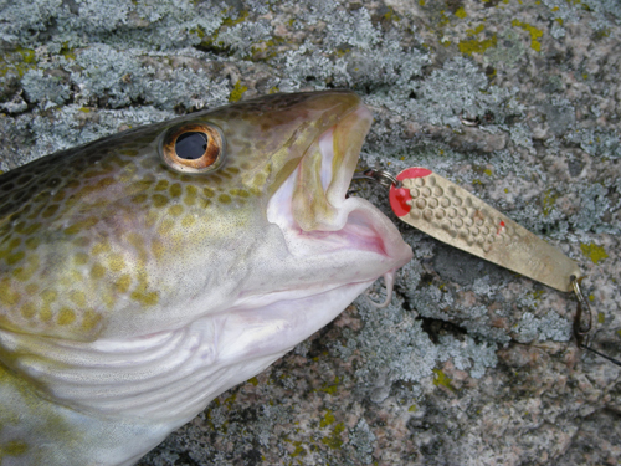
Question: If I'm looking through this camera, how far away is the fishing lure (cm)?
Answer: ~19 centimetres.

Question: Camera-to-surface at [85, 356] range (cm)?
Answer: ~14 centimetres.

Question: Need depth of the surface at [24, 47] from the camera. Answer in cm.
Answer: ~20 centimetres.

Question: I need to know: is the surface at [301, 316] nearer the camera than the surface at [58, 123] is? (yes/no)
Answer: Yes.

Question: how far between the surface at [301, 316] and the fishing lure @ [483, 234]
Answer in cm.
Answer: ~7 centimetres.

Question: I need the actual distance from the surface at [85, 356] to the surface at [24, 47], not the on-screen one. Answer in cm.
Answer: ~12 centimetres.

